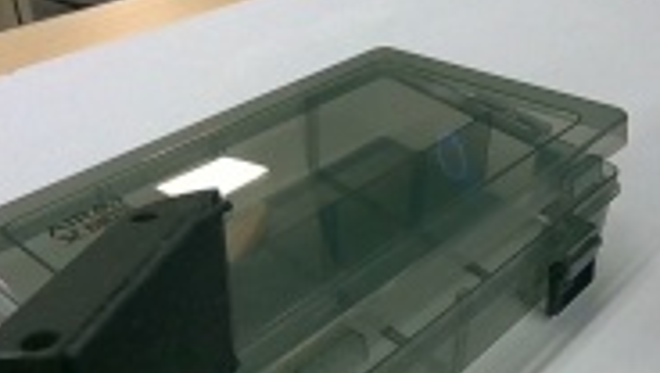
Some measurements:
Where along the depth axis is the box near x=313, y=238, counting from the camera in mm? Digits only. 279
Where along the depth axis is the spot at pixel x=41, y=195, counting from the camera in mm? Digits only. 282
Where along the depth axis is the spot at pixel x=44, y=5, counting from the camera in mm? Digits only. 1917
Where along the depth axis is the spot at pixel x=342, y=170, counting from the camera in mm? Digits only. 363
